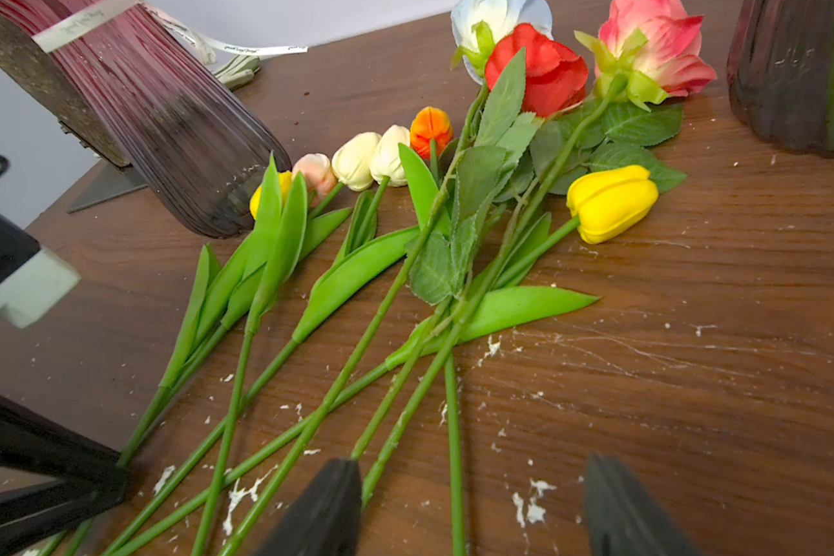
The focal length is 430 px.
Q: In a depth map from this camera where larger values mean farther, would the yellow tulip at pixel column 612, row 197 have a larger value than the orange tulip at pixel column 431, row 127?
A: no
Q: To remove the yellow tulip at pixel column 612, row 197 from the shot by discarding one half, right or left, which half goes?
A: right
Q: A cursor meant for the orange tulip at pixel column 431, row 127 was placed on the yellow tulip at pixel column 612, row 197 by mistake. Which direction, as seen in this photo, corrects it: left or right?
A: left
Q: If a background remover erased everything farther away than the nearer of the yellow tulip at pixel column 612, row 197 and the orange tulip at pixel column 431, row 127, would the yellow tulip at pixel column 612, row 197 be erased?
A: no
